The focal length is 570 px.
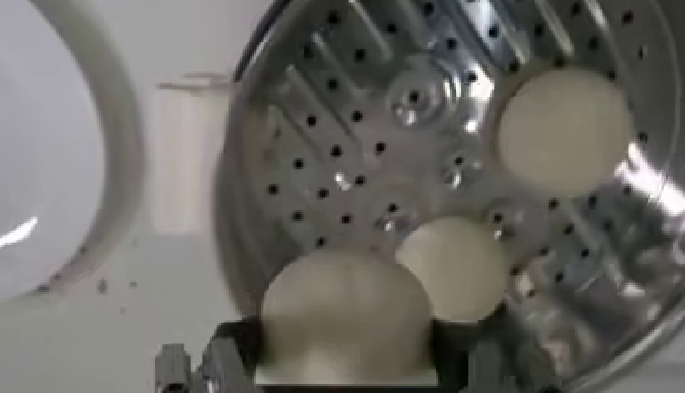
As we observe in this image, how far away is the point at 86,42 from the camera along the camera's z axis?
442mm

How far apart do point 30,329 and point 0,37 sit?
0.933ft

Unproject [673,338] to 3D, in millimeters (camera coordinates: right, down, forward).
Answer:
(196, 84, 345)

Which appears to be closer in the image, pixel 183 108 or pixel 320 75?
pixel 183 108

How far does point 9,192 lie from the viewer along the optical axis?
47.7 centimetres

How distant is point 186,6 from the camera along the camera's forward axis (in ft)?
1.445

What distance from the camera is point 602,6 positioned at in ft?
1.097

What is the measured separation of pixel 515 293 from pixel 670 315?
9.7 centimetres

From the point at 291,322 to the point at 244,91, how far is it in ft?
0.421

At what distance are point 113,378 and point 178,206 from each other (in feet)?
1.196

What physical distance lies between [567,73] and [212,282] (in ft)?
1.201

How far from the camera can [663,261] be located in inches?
14.44

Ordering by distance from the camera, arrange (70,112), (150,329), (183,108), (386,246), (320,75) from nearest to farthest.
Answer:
(183,108) → (320,75) → (386,246) → (70,112) → (150,329)

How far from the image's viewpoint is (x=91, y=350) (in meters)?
0.563

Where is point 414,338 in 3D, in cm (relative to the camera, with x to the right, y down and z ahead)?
(2.8, 5.6, 22.6)

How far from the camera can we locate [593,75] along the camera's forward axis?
0.343 m

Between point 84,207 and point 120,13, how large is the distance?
0.545ft

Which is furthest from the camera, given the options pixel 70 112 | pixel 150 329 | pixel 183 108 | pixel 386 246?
pixel 150 329

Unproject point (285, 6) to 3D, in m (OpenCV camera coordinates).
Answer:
(-0.031, -0.103, 0.307)

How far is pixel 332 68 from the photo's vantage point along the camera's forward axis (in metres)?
0.332

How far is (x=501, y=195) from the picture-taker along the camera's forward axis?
377 mm

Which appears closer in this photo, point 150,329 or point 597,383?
point 597,383

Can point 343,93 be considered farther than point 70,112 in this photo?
No
